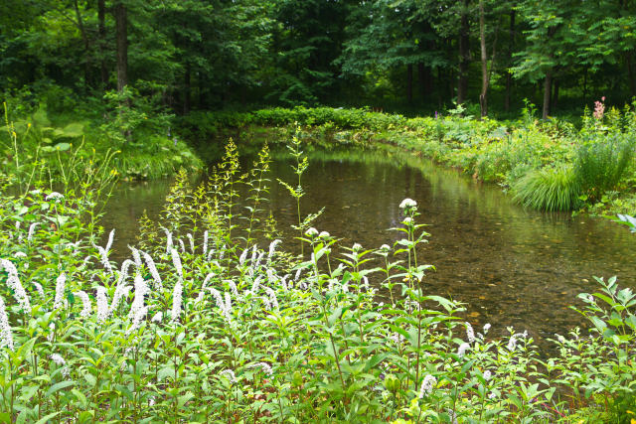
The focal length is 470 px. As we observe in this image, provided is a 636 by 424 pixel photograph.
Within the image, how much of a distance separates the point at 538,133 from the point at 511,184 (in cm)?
249

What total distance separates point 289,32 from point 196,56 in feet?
46.5

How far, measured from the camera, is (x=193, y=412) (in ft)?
6.40

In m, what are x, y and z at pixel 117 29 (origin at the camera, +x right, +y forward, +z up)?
(-4.99, 11.70, 4.56)

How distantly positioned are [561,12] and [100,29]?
53.1ft

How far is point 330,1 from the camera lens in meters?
34.0

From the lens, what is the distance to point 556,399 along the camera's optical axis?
3.06m

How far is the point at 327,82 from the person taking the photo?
32125 millimetres

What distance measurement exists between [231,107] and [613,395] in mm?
27649

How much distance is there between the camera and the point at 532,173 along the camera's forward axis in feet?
29.6

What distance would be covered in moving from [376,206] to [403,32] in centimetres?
2356

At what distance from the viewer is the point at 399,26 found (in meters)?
28.8

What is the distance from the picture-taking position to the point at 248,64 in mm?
25422

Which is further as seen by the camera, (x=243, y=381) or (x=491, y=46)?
(x=491, y=46)

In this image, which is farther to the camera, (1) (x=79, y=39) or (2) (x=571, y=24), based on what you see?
(2) (x=571, y=24)

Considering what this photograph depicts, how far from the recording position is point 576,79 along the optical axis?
26.7 metres

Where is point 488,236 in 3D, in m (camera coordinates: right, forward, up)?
(2.48, 6.83, -0.36)

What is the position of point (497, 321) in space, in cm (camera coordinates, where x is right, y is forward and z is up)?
(158, 414, -96)

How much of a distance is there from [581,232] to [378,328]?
578cm

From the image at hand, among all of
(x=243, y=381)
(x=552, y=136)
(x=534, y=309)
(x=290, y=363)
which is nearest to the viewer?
(x=290, y=363)

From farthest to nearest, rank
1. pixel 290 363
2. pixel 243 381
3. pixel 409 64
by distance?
pixel 409 64
pixel 243 381
pixel 290 363

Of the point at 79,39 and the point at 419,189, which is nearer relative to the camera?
the point at 419,189

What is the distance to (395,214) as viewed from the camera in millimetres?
8039
